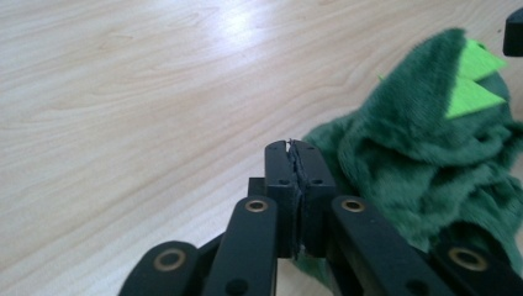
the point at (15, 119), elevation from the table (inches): 0.0
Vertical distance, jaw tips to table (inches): 3.4
